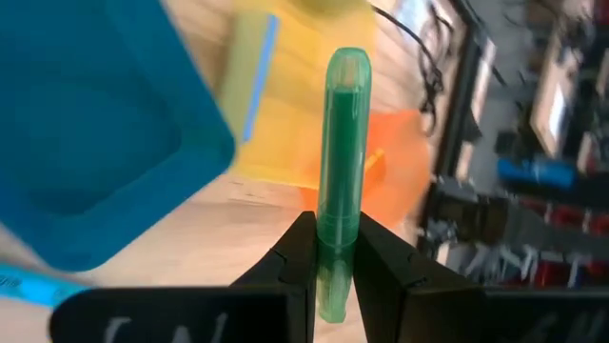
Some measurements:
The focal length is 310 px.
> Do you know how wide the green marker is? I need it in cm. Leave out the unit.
1.1
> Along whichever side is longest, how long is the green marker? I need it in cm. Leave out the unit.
8.0
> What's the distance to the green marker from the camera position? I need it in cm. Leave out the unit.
7.6
